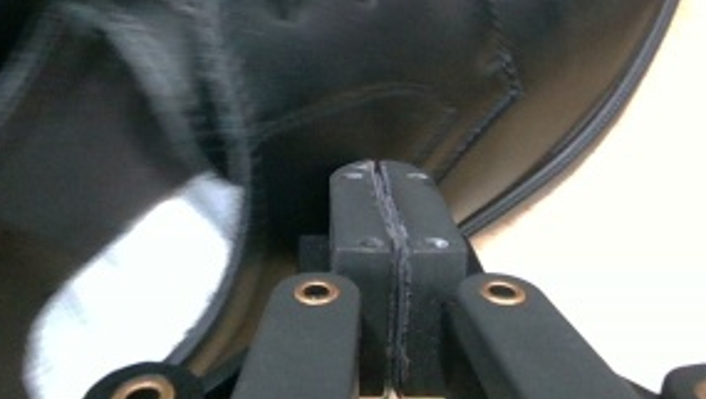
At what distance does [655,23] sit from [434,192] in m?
0.123

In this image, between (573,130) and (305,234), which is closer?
(305,234)

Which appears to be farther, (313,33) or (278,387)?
(313,33)

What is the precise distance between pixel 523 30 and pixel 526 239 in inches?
2.61

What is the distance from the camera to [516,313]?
0.068 meters

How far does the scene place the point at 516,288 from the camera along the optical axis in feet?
0.239

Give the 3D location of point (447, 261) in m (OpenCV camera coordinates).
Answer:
(0.014, 0.009, 0.079)

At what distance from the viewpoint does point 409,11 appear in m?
0.102

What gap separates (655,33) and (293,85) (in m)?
0.135

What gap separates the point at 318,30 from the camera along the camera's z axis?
0.304ft

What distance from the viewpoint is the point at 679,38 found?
173mm

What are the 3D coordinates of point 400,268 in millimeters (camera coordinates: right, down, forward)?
(7, 10, 80)

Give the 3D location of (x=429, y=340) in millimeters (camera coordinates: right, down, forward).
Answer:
(12, 21, 83)

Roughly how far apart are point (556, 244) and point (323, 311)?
0.375 feet

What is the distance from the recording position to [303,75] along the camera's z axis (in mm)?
93

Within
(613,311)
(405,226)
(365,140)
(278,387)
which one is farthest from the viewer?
(613,311)

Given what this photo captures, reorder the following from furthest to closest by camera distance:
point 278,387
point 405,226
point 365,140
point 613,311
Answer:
point 613,311, point 365,140, point 405,226, point 278,387

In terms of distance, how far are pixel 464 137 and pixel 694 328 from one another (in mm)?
83

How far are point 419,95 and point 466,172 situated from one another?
3.4 cm

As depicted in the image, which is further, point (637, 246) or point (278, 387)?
point (637, 246)

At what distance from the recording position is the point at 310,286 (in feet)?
0.240

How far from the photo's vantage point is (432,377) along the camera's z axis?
85 mm

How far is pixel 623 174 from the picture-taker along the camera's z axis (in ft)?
0.539
